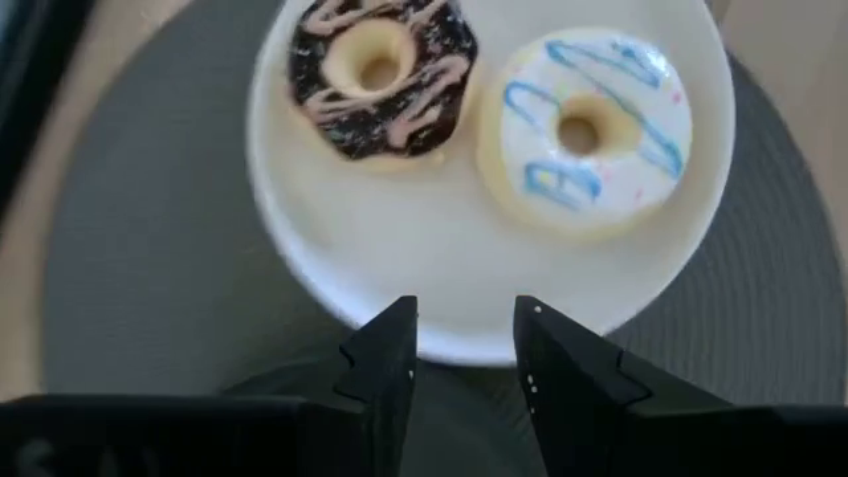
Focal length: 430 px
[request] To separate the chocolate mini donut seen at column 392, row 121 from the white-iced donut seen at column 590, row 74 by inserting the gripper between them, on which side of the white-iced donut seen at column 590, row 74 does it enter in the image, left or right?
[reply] Left.
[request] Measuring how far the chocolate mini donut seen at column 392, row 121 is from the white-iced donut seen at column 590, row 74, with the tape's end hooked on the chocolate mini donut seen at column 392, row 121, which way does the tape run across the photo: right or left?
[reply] Right.
